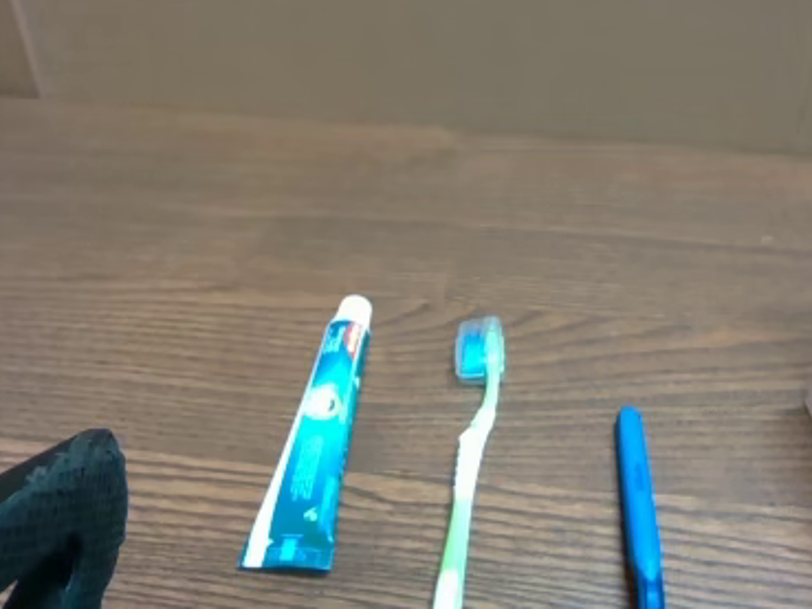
For someone standing across from the camera and looking straight back at it, is the toothbrush near (483, 333) to the left or right of the teal toothpaste tube near (291, 541)?
Left
If a person has spotted the toothbrush near (483, 333), is looking leftward in the picture the right advice for finding the teal toothpaste tube near (291, 541)?
Yes
